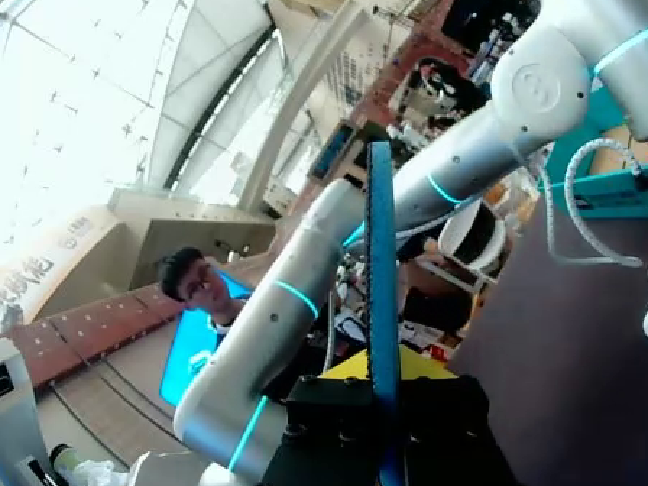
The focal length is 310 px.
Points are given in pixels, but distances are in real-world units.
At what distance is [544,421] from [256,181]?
25.431 ft

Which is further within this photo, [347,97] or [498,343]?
[347,97]

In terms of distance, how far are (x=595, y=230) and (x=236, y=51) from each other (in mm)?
8150

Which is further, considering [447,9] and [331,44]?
[331,44]

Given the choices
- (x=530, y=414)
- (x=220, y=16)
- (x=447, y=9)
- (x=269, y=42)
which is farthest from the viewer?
(x=269, y=42)

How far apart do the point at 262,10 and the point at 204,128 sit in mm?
3374

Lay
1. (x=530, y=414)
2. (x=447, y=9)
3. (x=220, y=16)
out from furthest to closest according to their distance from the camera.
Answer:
(x=220, y=16) > (x=447, y=9) > (x=530, y=414)

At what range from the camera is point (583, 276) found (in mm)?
462

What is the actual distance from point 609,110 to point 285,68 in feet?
26.185

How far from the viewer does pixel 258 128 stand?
24.174 ft

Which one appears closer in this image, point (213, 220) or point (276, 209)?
point (213, 220)

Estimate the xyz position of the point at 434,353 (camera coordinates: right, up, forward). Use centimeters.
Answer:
(76.5, -80.7, 198.3)

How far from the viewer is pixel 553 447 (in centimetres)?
31.5

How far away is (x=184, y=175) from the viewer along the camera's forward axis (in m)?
7.195

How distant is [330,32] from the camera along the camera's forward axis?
19.441 feet

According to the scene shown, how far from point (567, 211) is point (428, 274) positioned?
191.9 cm

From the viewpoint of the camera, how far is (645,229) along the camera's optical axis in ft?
1.045

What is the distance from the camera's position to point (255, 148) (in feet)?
24.554

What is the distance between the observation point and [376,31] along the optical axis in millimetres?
5619

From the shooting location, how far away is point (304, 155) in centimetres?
768.7

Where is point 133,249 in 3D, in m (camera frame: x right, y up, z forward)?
(-3.986, -0.155, 5.421)

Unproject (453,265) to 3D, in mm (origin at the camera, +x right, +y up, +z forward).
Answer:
(1068, -193, 2366)

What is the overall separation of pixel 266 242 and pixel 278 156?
2.291 m
